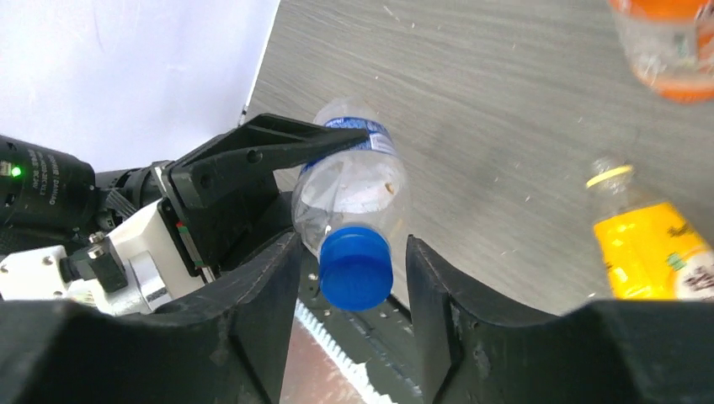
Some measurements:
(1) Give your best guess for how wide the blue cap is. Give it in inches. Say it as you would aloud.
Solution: one inch
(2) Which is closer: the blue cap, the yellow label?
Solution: the blue cap
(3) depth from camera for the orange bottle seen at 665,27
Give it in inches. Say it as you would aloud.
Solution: seven inches
